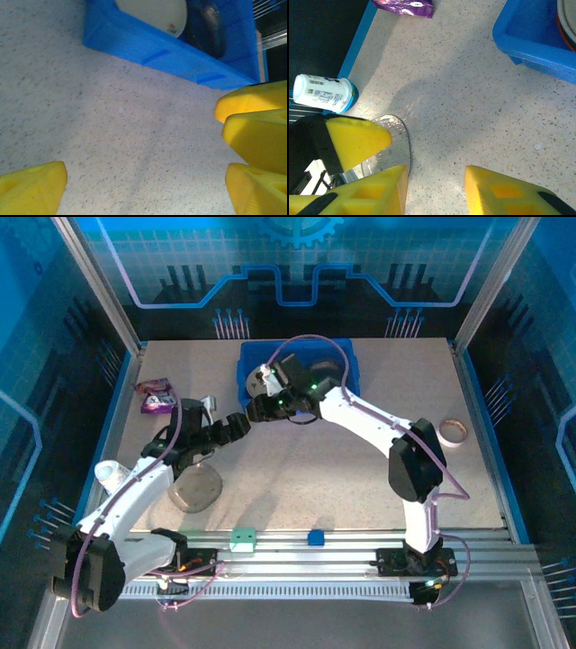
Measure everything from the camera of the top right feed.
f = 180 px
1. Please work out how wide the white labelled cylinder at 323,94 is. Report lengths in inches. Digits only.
2.8
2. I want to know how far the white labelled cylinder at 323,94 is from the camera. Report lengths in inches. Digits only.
15.0
